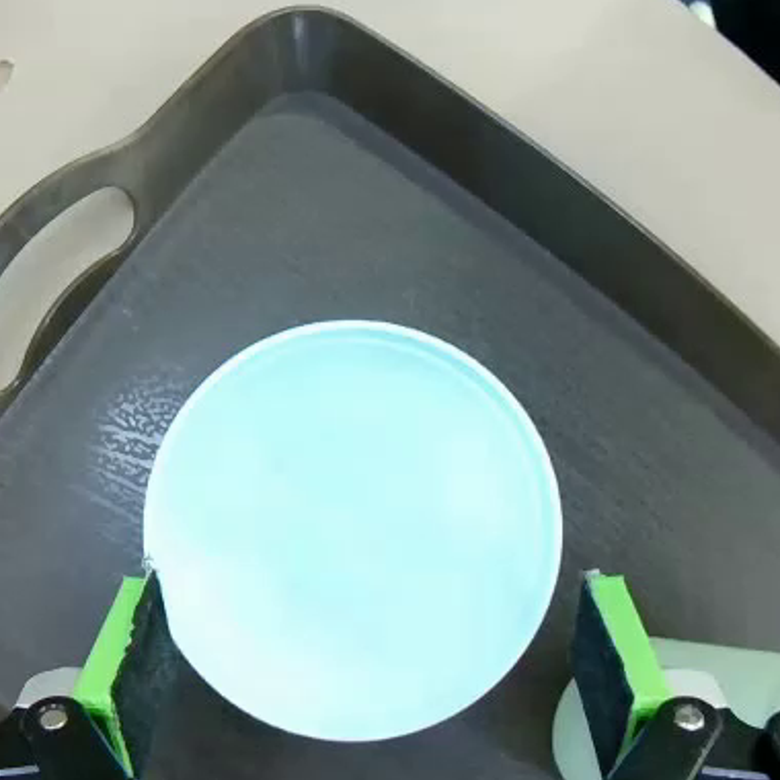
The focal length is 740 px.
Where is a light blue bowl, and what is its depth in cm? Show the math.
Position in the image: (356, 528)
Edge pixels: (284, 331), (424, 728)
Size in pixels = √((424 - 284)² + (728 - 331)²) = 421 px
Real size ≈ 11.4 cm
Distance = focal length × real size / size in pixels = 740 × 11.4 / 421 = 20.0 cm
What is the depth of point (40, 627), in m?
0.227
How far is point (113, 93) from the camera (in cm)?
26.4
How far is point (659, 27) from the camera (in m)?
0.306
